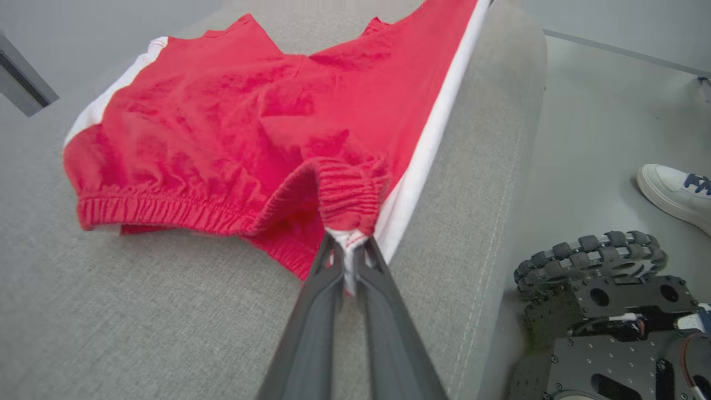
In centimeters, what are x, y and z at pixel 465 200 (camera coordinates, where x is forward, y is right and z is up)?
(19.2, 7.8, 0.8)

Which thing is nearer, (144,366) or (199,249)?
(144,366)

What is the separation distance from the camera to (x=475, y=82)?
0.909ft

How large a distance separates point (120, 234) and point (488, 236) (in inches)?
9.24

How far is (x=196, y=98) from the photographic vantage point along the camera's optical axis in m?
0.232

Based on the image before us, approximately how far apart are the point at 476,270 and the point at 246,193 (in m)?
0.151

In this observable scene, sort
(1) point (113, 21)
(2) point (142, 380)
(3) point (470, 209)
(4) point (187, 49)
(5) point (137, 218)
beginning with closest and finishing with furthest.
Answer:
(2) point (142, 380), (5) point (137, 218), (3) point (470, 209), (4) point (187, 49), (1) point (113, 21)

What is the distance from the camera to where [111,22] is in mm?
524

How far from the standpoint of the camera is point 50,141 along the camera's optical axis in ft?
0.728

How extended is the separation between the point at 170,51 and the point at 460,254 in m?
0.355

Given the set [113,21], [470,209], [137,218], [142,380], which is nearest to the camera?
[142,380]

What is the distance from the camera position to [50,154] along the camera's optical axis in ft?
0.696

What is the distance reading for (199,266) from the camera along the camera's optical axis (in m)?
0.160

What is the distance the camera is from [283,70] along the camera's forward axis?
26.5cm

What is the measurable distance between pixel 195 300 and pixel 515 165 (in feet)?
0.786

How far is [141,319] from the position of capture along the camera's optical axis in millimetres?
142

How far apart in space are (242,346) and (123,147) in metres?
0.168

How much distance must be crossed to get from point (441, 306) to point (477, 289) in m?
0.025

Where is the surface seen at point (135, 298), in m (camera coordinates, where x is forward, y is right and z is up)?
(0.147, -0.122, -0.048)

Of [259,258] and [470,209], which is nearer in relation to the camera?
[259,258]

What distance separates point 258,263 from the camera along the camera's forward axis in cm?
16.3

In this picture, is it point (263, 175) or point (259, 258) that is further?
point (263, 175)

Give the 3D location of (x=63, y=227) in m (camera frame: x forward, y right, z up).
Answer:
(0.169, -0.191, -0.010)
